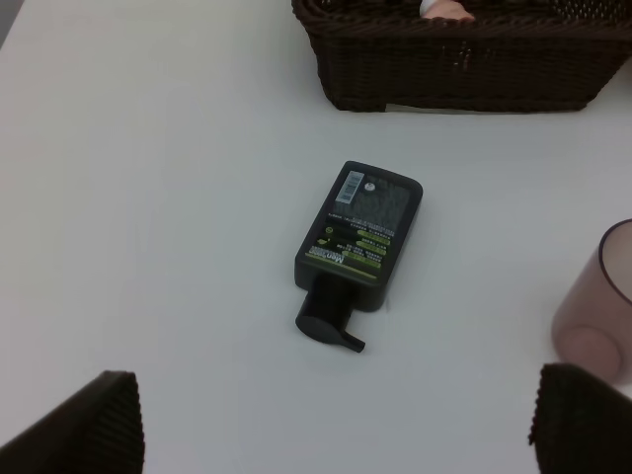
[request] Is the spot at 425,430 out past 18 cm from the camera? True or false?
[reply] True
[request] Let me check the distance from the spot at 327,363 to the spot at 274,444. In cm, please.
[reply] 6.2 cm
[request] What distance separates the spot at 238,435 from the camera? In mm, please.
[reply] 363 mm
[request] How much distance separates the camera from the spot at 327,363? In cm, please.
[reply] 39.3 cm
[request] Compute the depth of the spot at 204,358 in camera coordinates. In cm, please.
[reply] 39.2 cm
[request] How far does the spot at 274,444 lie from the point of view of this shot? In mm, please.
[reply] 361 mm
